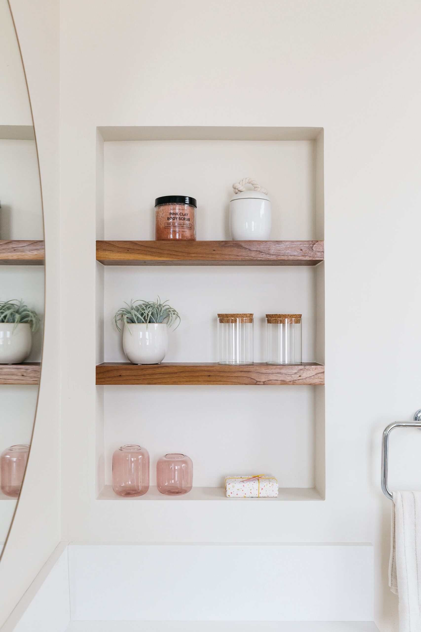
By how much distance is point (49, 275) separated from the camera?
1016 millimetres

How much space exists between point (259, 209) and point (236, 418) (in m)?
0.53

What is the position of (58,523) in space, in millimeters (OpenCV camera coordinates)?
(-352, 479, 1071)

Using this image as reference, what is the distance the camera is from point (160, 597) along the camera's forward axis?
1064 millimetres

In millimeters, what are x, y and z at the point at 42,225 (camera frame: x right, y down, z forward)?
(-331, -178, 913)

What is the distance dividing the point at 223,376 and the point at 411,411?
460 millimetres

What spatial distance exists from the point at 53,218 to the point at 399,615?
117cm

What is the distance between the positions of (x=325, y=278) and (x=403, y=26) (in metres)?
0.62

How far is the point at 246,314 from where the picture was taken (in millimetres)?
1122

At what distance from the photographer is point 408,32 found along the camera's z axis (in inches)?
43.3

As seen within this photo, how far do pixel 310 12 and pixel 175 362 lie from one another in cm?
91

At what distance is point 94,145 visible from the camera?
110 cm

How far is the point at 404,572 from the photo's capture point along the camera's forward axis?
1.00m

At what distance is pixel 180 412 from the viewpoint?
1194mm

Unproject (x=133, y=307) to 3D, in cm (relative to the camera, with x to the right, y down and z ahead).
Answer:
(-19, -2, 112)

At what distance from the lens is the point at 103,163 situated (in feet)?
3.92

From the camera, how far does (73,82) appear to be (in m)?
1.10

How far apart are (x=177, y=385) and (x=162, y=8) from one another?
0.91m
